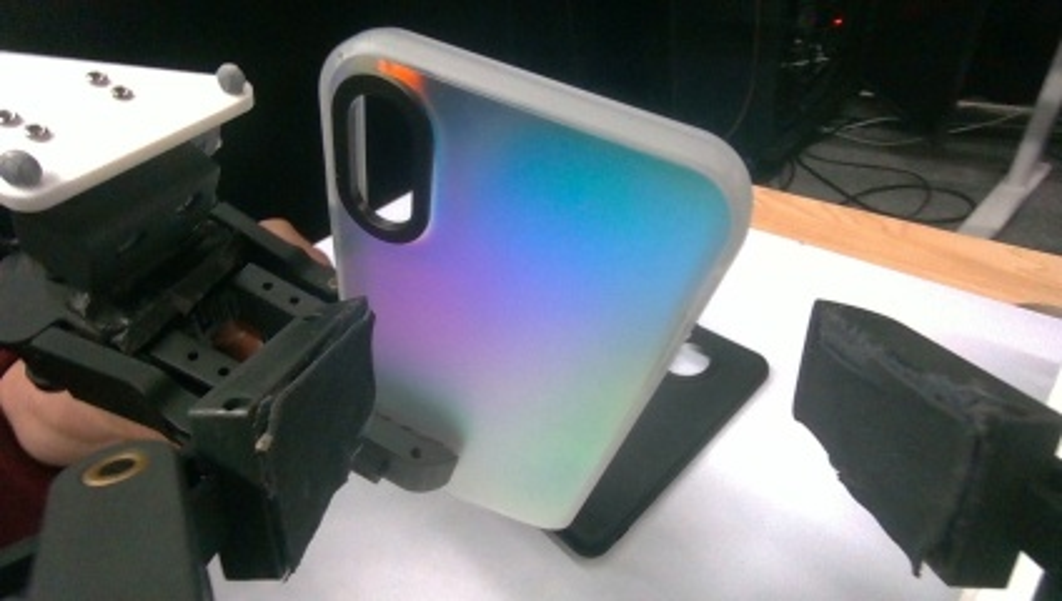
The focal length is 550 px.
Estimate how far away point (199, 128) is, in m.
0.139
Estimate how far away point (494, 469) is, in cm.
17.1
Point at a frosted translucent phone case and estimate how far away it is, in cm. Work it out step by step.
Position in the image: (539, 281)
Edge pixels: (335, 232), (674, 347)
Size in pixels = √((674 - 335)² + (347 - 232)²) = 358 px
Physical size ≈ 8.4 cm
Distance from the camera = focal length × physical size / size in pixels = 550 × 8.4 / 358 = 12.9 cm
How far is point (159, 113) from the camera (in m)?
0.135
